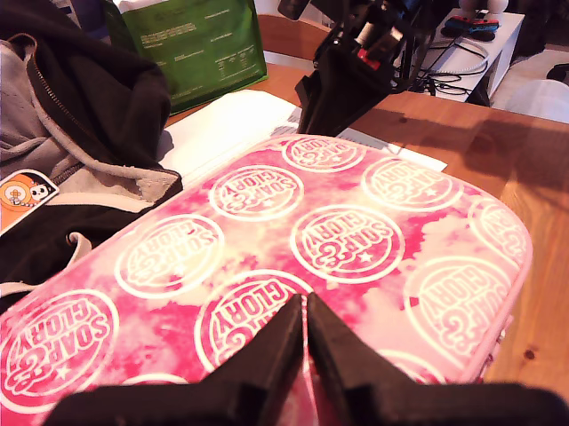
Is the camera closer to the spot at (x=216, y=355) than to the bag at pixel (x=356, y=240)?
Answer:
Yes
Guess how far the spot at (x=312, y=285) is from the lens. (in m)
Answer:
0.179
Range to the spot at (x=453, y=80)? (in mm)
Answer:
1263
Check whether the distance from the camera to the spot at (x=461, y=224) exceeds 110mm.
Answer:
Yes
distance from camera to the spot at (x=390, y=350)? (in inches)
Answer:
6.1
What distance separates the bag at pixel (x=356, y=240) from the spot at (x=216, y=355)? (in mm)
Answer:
85
